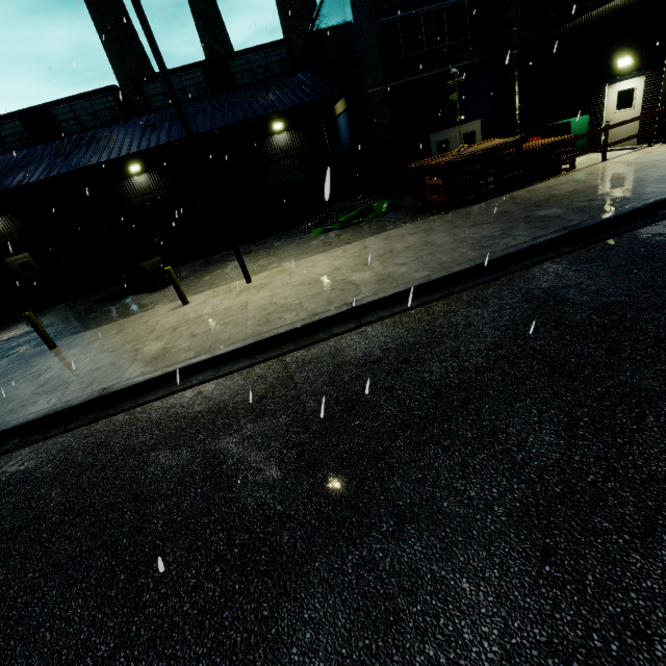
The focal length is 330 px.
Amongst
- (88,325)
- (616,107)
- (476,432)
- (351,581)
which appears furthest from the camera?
(616,107)

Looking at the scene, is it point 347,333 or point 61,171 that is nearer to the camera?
point 347,333

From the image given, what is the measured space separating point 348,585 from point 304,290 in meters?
6.56

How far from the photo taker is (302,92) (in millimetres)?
18078

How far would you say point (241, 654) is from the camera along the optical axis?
240cm

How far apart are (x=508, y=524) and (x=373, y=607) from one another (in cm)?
123

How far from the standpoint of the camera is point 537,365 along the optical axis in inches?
164

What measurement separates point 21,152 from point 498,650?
2859 cm

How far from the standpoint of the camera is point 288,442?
416 centimetres

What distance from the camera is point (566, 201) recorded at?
901cm

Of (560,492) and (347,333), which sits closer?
(560,492)

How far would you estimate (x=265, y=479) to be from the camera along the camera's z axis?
12.3 ft

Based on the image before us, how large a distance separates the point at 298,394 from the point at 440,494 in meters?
2.53

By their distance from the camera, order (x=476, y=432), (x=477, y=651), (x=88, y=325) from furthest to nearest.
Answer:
1. (x=88, y=325)
2. (x=476, y=432)
3. (x=477, y=651)

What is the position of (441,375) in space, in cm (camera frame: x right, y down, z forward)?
(147, 57, 451)

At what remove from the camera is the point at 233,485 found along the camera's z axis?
12.5 feet

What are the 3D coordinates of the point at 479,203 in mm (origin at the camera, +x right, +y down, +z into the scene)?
(5077, -4499, 11562)

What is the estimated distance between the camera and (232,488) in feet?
12.3

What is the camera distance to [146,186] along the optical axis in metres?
21.8

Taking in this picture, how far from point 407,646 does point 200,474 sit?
2.87m

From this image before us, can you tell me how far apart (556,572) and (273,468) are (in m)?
2.73

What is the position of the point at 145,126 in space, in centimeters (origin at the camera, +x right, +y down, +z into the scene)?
(-1053, -1158, 1867)

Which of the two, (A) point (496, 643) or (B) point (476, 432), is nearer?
(A) point (496, 643)
